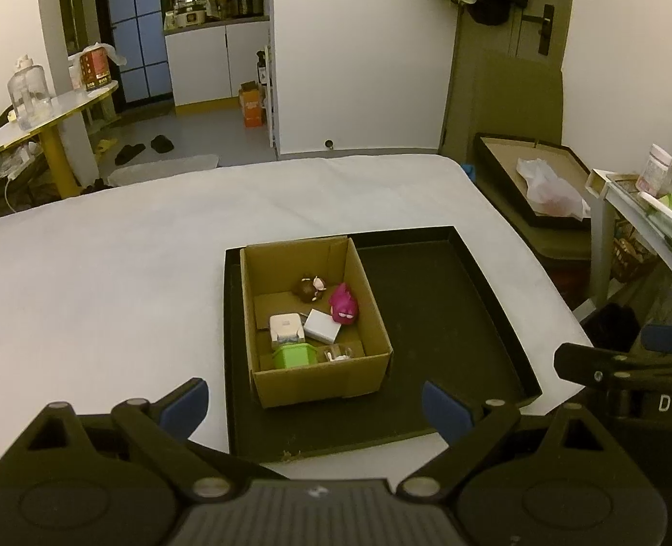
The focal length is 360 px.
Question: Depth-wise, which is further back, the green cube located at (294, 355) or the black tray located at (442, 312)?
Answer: The black tray.

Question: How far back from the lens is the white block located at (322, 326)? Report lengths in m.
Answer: 0.450 meters.

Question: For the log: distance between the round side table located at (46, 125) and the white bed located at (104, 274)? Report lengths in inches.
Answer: 19.3 inches.

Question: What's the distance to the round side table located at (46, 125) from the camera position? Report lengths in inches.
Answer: 24.1 inches.

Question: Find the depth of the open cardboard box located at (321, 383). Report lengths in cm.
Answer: 35.4 centimeters.

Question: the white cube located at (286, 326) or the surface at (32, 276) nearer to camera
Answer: The white cube located at (286, 326).

